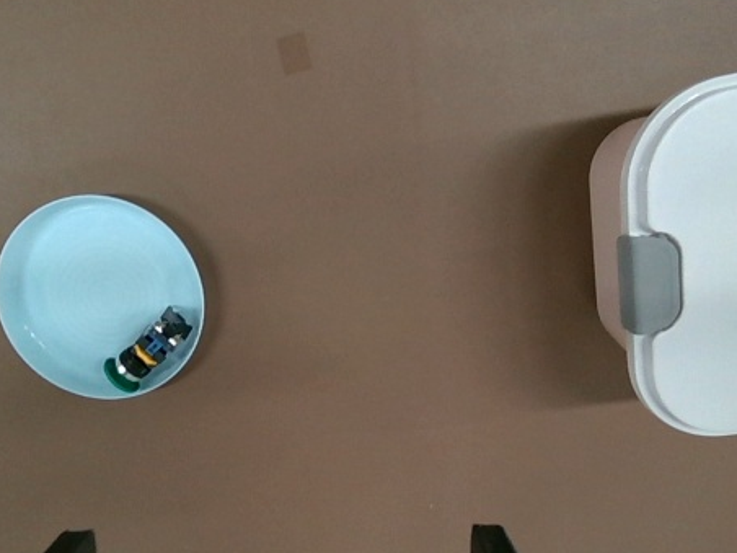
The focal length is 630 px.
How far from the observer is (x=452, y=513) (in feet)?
2.025

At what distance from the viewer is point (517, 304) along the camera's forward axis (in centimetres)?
57.3

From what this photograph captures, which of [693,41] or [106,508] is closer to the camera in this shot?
[693,41]

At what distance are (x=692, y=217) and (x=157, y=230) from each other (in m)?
0.407

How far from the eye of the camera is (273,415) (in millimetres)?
588

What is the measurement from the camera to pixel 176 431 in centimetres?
58.7

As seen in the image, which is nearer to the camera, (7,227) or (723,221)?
(723,221)

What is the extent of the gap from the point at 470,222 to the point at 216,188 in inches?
8.71

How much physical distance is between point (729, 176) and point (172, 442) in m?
0.501

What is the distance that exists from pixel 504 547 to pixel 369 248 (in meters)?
0.432

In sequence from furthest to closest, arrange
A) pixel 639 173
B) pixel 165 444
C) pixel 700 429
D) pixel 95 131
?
pixel 165 444, pixel 95 131, pixel 700 429, pixel 639 173

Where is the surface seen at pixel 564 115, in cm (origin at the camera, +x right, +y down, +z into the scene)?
(16.2, -13.3, 53.9)

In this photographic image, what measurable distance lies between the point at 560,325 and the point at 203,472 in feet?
1.193

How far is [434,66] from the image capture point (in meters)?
0.526

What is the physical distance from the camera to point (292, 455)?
1.960 ft

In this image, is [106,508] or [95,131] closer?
[95,131]

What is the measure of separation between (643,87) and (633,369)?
0.246 m

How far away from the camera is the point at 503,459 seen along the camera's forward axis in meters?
0.606

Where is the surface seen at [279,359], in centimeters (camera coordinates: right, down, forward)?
(-8.2, 7.7, 57.6)

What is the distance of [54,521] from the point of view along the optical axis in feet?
1.980

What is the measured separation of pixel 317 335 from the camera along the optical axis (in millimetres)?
572

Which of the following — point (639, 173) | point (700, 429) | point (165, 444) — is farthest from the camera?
point (165, 444)

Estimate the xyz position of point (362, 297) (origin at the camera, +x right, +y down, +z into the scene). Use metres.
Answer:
(-0.006, 0.019, 0.566)
